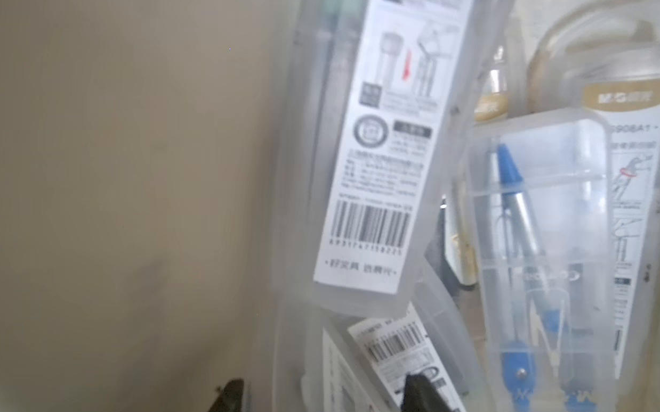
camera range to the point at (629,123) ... 12.6 cm
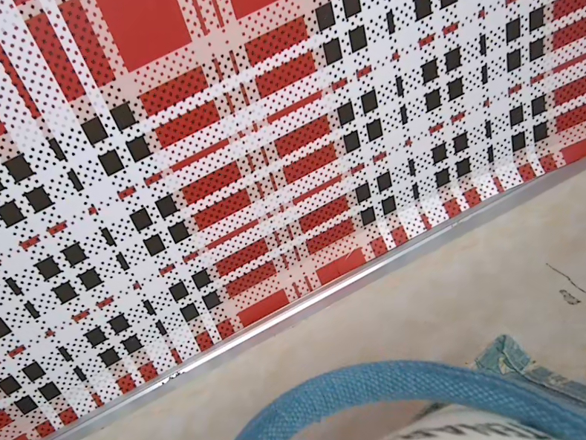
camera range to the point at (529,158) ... 71.2 cm
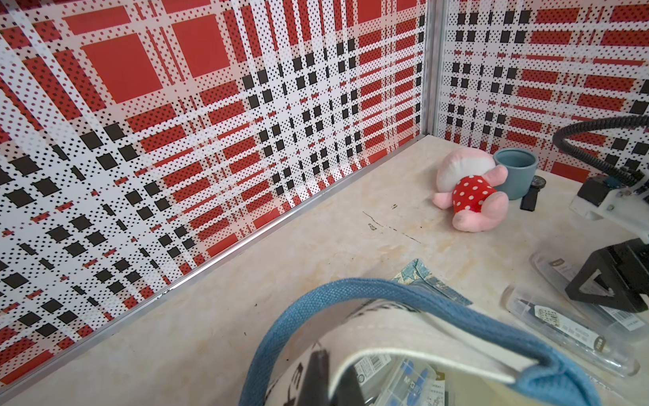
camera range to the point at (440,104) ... 79.9 cm
